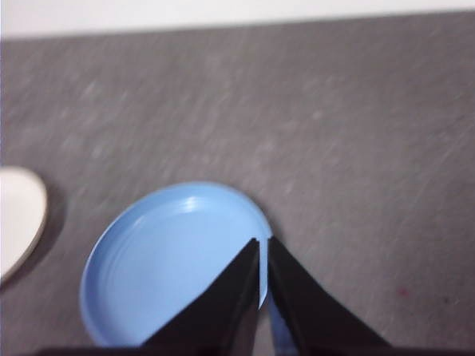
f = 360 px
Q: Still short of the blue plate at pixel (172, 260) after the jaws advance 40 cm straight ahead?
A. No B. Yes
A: A
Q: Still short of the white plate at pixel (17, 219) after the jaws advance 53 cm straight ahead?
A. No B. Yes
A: A
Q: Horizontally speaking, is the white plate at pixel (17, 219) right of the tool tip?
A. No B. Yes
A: A
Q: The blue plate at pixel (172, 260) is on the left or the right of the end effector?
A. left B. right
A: A
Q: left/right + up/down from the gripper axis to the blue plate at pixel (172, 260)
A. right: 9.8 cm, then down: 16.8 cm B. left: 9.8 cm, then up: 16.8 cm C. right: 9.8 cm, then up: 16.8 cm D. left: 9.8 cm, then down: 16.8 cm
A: D
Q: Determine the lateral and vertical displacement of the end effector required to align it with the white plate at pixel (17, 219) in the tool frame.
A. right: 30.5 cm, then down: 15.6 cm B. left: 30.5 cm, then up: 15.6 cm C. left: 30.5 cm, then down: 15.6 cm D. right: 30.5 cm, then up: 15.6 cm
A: C
